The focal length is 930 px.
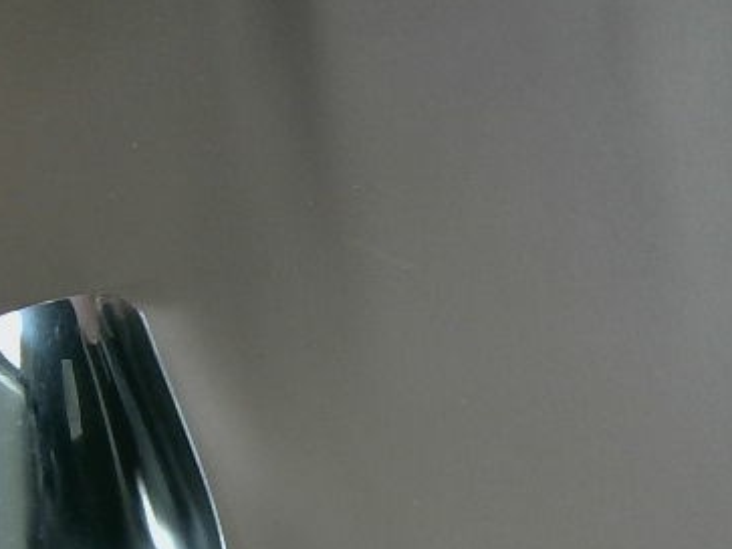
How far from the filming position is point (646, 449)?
333 mm

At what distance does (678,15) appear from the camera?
1.135ft

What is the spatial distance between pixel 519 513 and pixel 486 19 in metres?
0.182

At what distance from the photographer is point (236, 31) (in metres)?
0.353

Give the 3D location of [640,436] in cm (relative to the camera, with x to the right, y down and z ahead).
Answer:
(10.0, 5.9, 33.4)

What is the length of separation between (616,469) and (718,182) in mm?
112

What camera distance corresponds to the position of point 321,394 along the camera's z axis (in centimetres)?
34.0

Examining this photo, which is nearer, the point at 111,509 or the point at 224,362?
the point at 111,509

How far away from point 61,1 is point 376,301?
16.0 centimetres

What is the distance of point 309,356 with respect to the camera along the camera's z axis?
34.2cm

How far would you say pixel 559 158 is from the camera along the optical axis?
344 millimetres

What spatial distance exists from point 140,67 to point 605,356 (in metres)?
0.201

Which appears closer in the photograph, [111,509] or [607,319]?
[111,509]

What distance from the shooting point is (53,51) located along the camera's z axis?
355 millimetres

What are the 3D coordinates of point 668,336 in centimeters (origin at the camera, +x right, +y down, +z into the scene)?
(11.1, 2.2, 33.6)

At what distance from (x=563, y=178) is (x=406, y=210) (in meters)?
0.059

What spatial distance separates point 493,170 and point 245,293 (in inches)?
4.00

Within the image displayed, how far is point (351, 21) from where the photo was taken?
0.351 meters

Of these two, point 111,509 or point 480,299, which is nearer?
point 111,509

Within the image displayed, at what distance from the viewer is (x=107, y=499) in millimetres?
319

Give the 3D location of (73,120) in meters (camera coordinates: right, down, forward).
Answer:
(-0.107, -0.056, 0.353)
